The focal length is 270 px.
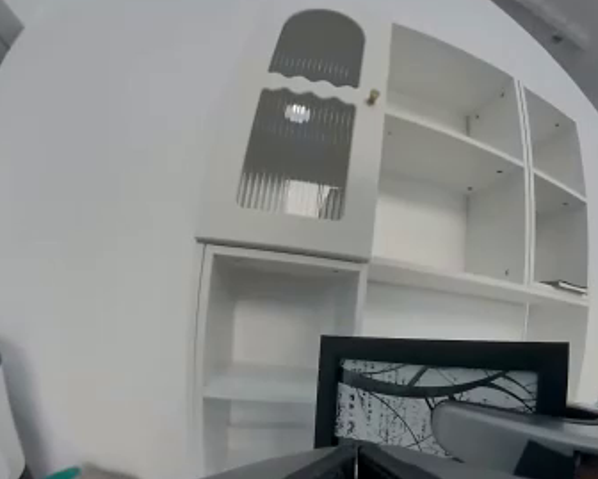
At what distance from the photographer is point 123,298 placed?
0.680 m

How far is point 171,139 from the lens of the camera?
0.786m

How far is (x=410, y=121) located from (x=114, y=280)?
32.28 inches

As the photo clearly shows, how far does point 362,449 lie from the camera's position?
0.263ft

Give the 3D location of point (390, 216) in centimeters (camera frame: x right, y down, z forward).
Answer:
(25.6, -7.3, 74.7)

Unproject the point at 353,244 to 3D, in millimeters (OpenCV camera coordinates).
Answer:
(92, 7, 457)

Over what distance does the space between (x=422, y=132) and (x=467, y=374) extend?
1.905 ft

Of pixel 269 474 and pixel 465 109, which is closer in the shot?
pixel 269 474

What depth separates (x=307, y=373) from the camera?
1.867 feet

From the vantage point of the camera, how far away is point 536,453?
0.054 meters

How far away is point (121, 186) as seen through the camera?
75.4 centimetres

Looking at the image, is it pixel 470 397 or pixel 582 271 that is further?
pixel 582 271

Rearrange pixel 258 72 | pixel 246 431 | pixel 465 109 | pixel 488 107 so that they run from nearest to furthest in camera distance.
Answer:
pixel 258 72 → pixel 246 431 → pixel 488 107 → pixel 465 109

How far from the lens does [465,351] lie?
0.116 metres

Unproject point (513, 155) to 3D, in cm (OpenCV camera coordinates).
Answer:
(54.7, -25.9, 58.9)

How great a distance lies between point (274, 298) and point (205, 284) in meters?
0.261

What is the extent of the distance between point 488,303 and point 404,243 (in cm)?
36.2

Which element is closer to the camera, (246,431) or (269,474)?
(269,474)

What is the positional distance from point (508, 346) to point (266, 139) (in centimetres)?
48.7

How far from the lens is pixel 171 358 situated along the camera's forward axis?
645 millimetres

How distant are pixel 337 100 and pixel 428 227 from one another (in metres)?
0.443

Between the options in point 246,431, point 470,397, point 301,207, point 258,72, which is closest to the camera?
point 470,397

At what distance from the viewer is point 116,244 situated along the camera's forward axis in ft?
2.341
